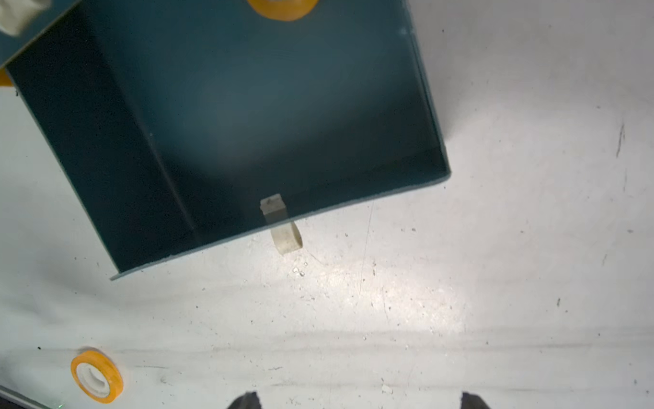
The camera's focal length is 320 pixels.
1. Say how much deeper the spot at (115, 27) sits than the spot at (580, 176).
The spot at (115, 27) is farther by 7 centimetres.
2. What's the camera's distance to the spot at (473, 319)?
The depth is 19 centimetres.
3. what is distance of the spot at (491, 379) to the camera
I'd say 20 centimetres.
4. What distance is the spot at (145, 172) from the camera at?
It's 22 centimetres away.
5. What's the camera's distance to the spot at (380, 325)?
Its depth is about 21 centimetres.
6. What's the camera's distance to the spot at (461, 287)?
Roughly 19 centimetres from the viewpoint.
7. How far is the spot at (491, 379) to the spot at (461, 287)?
I'd say 7 centimetres.
